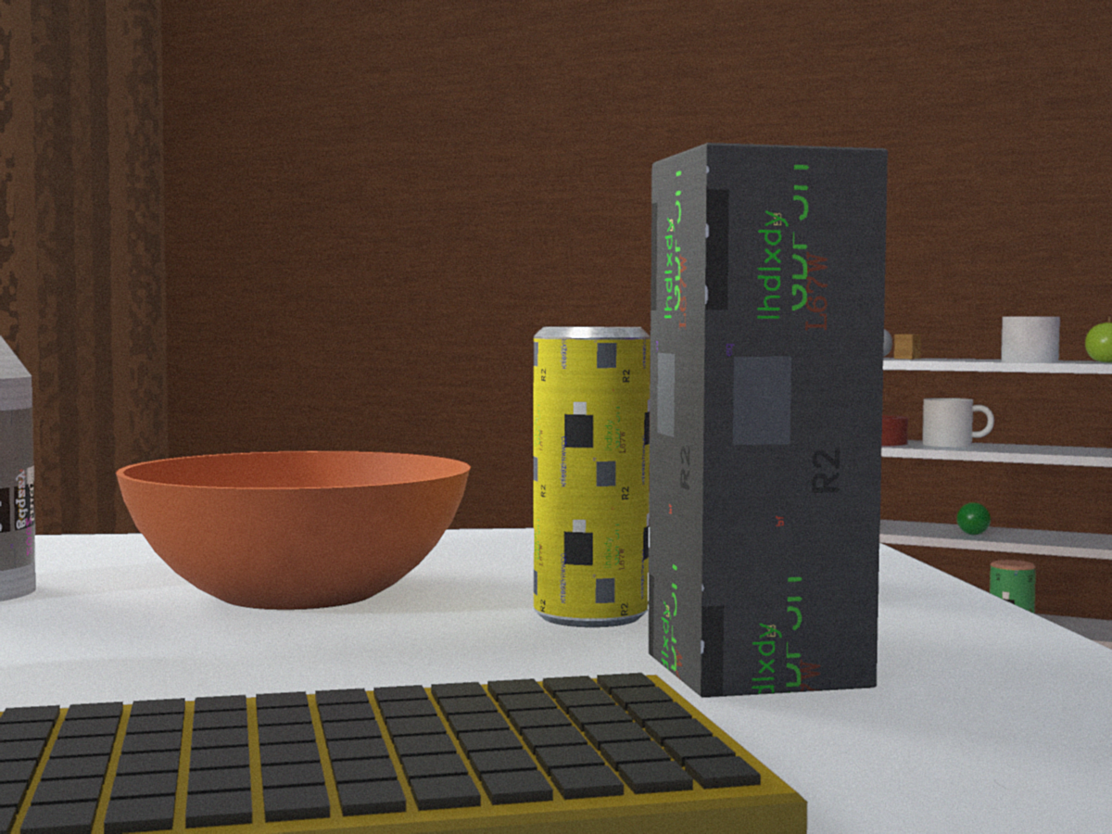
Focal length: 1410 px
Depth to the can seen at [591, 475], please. Around 62.3 centimetres
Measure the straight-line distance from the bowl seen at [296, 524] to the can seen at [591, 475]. Around 13.2 centimetres
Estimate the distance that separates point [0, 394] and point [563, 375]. Around 27.7 centimetres
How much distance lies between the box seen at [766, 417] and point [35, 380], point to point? Around 445.2 centimetres
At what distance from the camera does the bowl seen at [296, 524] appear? Around 62.2 centimetres
